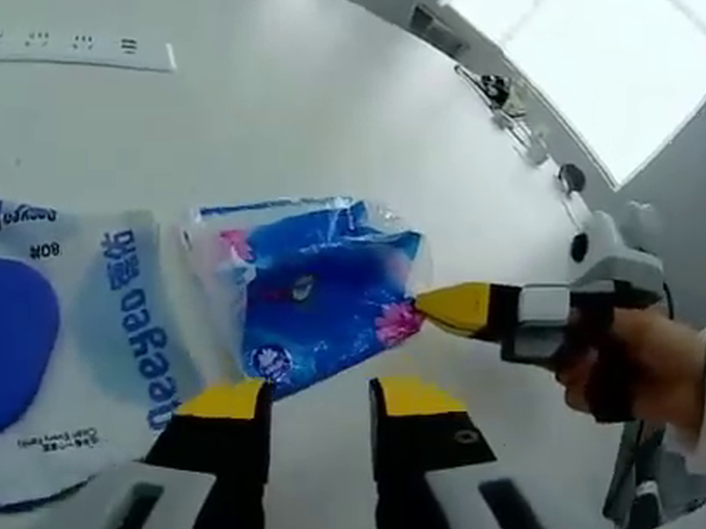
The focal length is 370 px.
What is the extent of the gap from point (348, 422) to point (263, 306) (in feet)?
0.246

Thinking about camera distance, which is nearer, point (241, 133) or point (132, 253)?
point (132, 253)

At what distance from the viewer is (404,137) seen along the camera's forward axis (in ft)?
1.395

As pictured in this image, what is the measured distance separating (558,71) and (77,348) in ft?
7.896

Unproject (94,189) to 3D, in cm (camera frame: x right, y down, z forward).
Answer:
(-13.4, -3.6, 15.3)

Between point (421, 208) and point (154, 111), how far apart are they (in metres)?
0.250

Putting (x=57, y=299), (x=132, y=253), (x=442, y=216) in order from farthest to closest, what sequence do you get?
(x=442, y=216)
(x=132, y=253)
(x=57, y=299)

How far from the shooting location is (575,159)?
1748 millimetres

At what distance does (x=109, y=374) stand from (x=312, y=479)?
0.100 metres

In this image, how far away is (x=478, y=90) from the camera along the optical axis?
1105 millimetres

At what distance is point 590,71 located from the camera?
62.48 inches

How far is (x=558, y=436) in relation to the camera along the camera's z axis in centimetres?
28.8

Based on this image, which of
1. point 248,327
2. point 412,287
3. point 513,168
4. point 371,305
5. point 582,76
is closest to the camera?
point 248,327

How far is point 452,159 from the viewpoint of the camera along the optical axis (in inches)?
19.24

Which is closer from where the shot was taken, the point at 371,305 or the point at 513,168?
the point at 371,305

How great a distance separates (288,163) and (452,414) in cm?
21.8

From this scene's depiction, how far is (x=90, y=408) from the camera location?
0.101m

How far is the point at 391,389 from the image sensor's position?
10.4cm

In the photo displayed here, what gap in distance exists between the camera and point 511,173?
2.225 feet

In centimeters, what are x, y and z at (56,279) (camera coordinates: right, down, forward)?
(-12.1, 1.0, 11.4)

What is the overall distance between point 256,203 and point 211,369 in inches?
4.39

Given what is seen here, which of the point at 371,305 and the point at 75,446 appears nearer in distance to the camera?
the point at 75,446

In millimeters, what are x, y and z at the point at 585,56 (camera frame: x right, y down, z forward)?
(1426, -1162, 1575)
